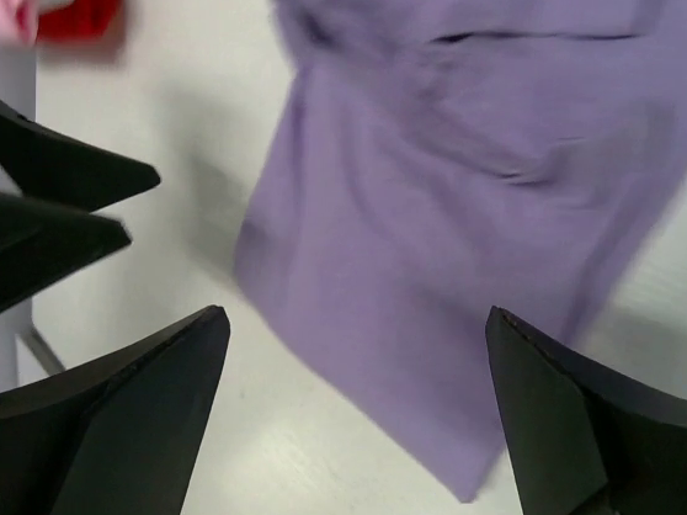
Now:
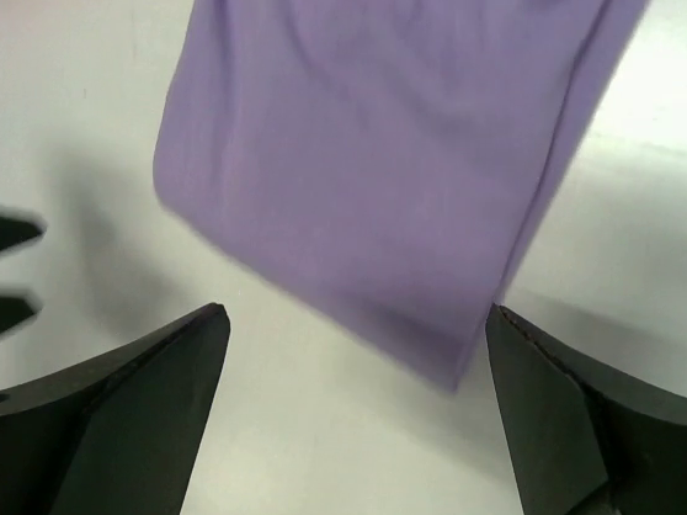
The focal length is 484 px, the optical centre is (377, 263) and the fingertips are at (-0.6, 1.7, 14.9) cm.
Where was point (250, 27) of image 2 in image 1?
[320, 164]
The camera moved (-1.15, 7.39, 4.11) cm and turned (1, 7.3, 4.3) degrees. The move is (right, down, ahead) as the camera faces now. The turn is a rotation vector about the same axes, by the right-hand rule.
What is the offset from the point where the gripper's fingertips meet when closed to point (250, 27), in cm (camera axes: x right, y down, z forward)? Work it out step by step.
Same point in image 1: (320, 164)
Lens distortion: small
Without the rotation = (320, 164) rotated by (-1, -7.3, -4.3) degrees = (249, 177)
Parallax in y = 177 - 27 = 150 px
Pixels from centre = 177 - 263 = -86 px
Depth = (focal length × move down - pixels from centre × move ahead) / parallax = (484 × 7.39 - (-86) × 4.11) / 150 = (3576.76 - (-353.46)) / 150 = 3930.22 / 150 = 26.2 cm
Right of the camera = (x - centre x) × depth / focal length = (250 - 377) × 26.2 / 484 = -6.9 cm
Down from the camera = (y - centre y) × depth / focal length = (27 - 263) × 26.2 / 484 = -12.8 cm
From the fingertips = (right, down, depth) - fingertips = (-6.9, -12.8, 26.2) - (-0.6, 1.7, 14.9) = (-6.3, -14.5, 11.3) cm
Between the fingers? no
